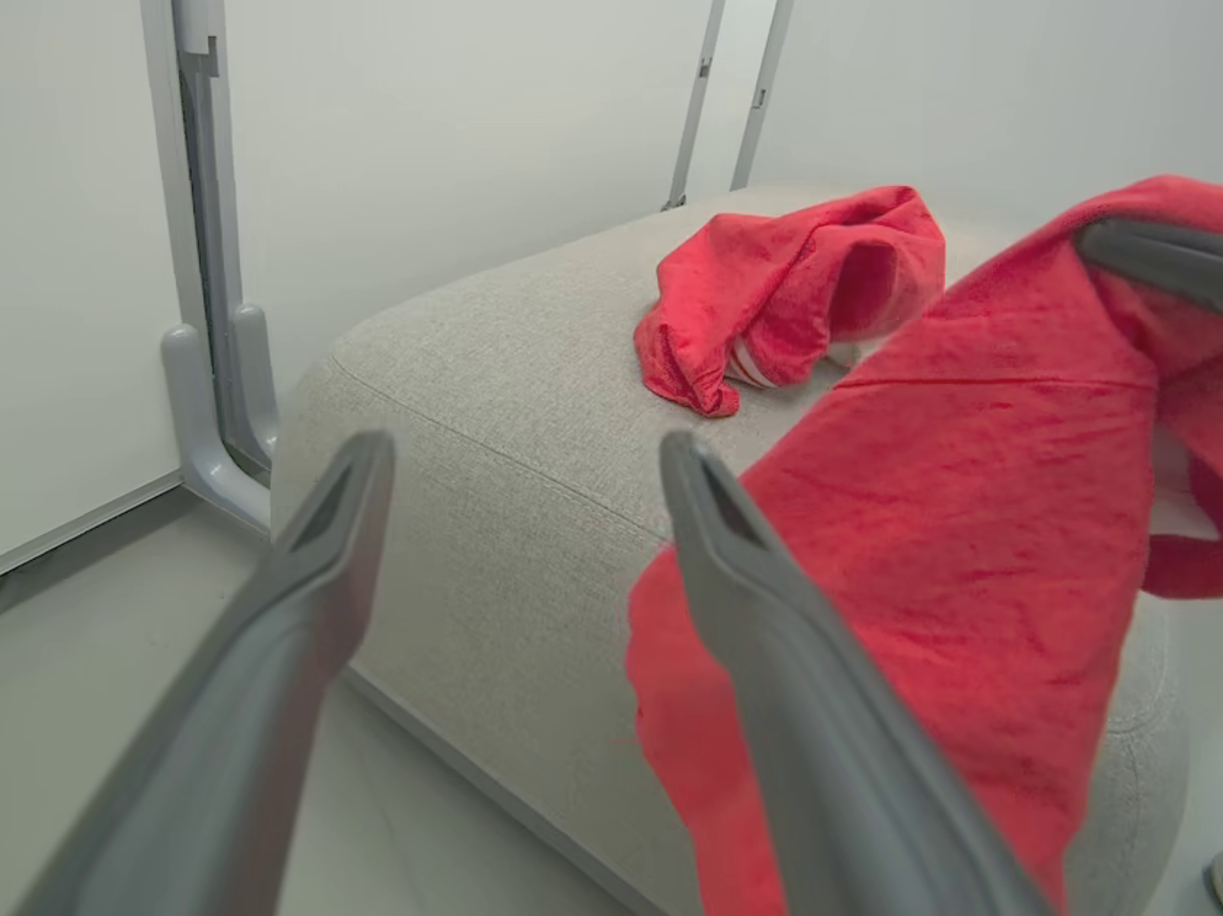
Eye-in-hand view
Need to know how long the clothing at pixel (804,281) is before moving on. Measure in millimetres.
close to 211 mm

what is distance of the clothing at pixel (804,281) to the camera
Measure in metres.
It's 0.398 m away.

